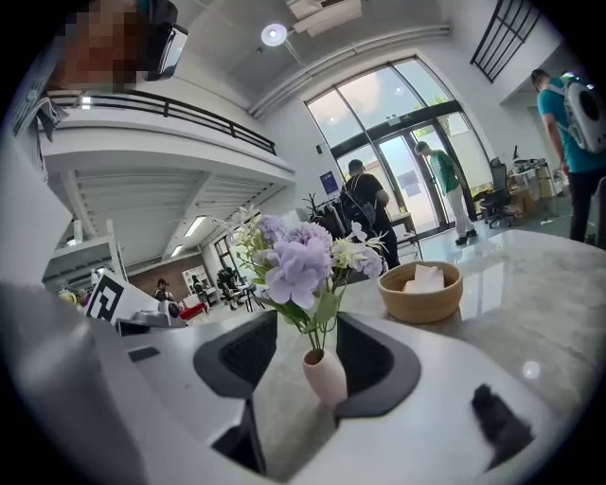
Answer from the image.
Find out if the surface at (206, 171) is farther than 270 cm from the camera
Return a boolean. False
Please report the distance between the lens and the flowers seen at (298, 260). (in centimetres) Somewhere near 11.6 cm.
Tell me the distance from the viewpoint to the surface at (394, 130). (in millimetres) The camera is 2313 mm from the surface at (394, 130).
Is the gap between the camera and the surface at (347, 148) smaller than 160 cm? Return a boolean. False
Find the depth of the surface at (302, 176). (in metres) I'd say 3.157 m.
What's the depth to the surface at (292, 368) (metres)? The camera is 0.275 m from the surface at (292, 368).
